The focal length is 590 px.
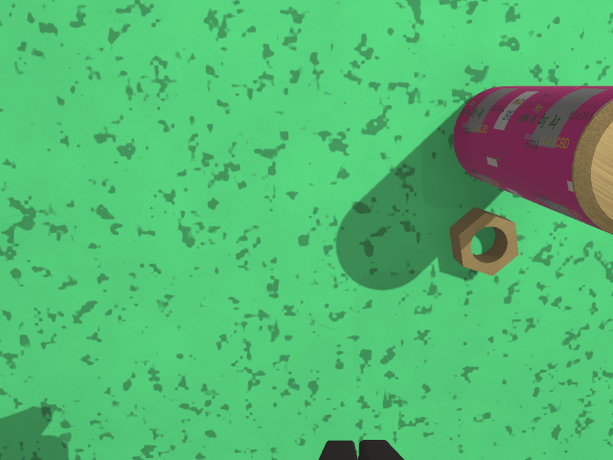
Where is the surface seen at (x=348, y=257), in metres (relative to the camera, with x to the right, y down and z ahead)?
(0.024, 0.016, 0.341)

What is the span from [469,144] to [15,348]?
0.894ft

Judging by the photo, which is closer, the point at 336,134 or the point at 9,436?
the point at 336,134

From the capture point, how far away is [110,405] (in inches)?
13.74

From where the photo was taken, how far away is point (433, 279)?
349 mm

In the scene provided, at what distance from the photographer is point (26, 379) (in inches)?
13.41

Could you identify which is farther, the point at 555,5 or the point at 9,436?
the point at 9,436

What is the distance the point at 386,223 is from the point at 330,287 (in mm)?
48

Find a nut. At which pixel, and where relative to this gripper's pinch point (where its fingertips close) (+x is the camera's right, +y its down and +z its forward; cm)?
(495,252), offset (10.0, -2.5, 24.2)

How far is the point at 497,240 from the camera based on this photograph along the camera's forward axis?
0.343 metres

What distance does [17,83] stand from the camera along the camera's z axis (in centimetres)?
30.3

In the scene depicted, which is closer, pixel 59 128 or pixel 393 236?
pixel 59 128

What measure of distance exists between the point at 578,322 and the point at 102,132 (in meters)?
0.298

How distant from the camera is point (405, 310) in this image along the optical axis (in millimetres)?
352

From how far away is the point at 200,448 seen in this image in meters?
0.361

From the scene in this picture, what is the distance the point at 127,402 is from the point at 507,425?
23.5cm

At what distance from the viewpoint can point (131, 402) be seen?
0.350 meters

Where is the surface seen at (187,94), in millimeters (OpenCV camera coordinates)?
(-63, -71, 312)

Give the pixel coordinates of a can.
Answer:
(543,147)
